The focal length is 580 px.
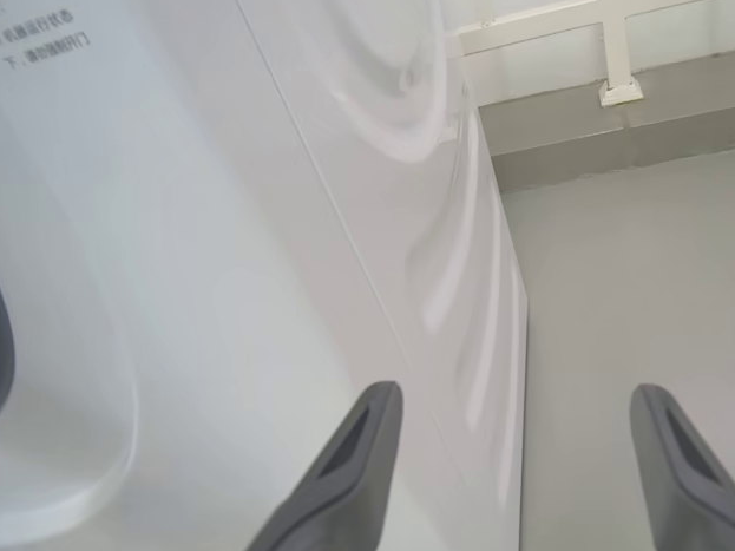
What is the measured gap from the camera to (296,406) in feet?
0.83

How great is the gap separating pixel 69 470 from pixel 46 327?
0.388ft

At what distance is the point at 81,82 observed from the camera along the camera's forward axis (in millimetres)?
182

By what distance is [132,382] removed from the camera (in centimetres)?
26.6

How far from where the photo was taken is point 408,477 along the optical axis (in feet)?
0.88

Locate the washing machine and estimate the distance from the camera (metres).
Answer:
[241,237], 0.203 metres

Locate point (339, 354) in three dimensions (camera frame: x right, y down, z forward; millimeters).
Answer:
(-11, 32, 233)

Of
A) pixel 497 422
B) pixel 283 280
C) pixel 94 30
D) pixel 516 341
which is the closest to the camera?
pixel 94 30

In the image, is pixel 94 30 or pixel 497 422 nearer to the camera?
pixel 94 30

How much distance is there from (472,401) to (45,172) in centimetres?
27.5

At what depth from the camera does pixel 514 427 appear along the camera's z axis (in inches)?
20.06

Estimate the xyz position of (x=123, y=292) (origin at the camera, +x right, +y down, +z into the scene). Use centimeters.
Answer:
(-8.7, 0.7, 23.2)

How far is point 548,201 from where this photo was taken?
2.989ft

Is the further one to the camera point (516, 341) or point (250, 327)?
point (516, 341)

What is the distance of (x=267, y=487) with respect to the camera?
0.30m

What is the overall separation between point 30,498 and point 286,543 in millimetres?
382

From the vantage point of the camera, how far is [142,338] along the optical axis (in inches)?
9.66

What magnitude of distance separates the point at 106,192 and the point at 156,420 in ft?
0.39
